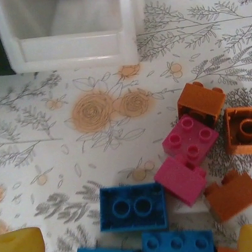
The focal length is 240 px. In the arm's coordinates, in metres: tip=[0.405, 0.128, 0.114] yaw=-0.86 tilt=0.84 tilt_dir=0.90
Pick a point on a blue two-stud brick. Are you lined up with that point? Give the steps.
Blue two-stud brick: at (133, 207)
Where the gripper would land if lowered straight down: (163, 240)
Gap right in the picture ≈ -0.021 m
Gap up in the picture ≈ 0.023 m
Picture right, in the arm's axes = (cos(yaw), sin(yaw)) = (cos(-0.86), sin(-0.86)) = (0.652, -0.758)
Picture up, in the arm's axes = (-sin(yaw), cos(yaw)) = (0.758, 0.652)
Move = gap right × picture right + gap up × picture up = -0.021 × (0.652, -0.758) + 0.023 × (0.758, 0.652) = (0.004, 0.031) m
New position = tip + move = (0.405, 0.128) + (0.004, 0.031) = (0.409, 0.159) m
Distance to move = √(0.004² + 0.031²) = 0.031 m
Lined up (within 0.02 m)? 0.031 ≥ 0.02, so no
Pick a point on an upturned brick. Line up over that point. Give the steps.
Upturned brick: at (249, 129)
Where the gripper would land if lowered straight down: (163, 240)
Gap right in the picture ≈ 0.070 m
Gap up in the picture ≈ 0.078 m
Picture right, in the arm's axes = (cos(yaw), sin(yaw)) = (cos(-0.86), sin(-0.86)) = (0.652, -0.758)
Picture up, in the arm's axes = (-sin(yaw), cos(yaw)) = (0.758, 0.652)
Move = gap right × picture right + gap up × picture up = 0.070 × (0.652, -0.758) + 0.078 × (0.758, 0.652) = (0.105, -0.002) m
New position = tip + move = (0.405, 0.128) + (0.105, -0.002) = (0.510, 0.126) m
Distance to move = √(0.105² + (-0.002)²) = 0.105 m
Lined up before the move (within 0.02 m)? 0.105 ≥ 0.02, so no
